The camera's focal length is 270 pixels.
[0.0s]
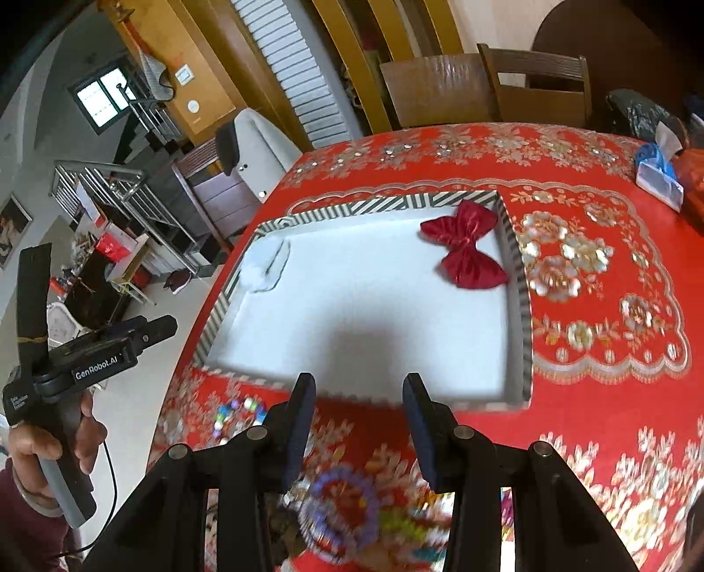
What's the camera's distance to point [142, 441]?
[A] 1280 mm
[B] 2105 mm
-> A
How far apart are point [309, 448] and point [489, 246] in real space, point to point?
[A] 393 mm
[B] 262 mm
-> B
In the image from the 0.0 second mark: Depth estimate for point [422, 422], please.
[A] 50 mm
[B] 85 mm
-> B
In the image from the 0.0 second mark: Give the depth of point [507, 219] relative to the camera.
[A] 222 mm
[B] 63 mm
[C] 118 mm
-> A
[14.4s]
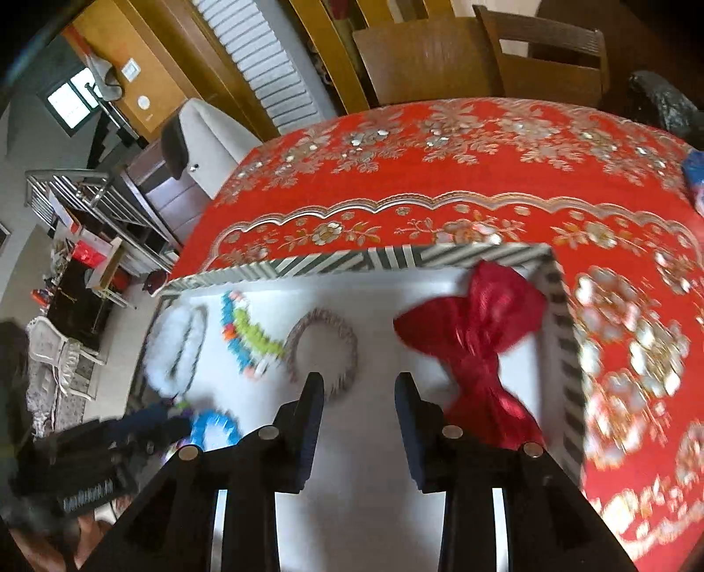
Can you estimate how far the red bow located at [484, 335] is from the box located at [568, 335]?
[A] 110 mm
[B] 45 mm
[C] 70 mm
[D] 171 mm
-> B
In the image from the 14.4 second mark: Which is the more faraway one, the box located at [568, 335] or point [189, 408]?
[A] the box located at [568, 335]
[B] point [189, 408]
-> B
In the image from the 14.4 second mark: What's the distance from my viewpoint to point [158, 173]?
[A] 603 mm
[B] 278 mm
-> A
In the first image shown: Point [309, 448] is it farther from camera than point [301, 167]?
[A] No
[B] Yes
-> A
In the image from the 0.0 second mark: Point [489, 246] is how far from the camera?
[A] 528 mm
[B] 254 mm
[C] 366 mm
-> B
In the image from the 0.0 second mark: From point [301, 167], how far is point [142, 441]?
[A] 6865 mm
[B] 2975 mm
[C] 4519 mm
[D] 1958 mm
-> D
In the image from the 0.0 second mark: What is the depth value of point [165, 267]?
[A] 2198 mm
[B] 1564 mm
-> A
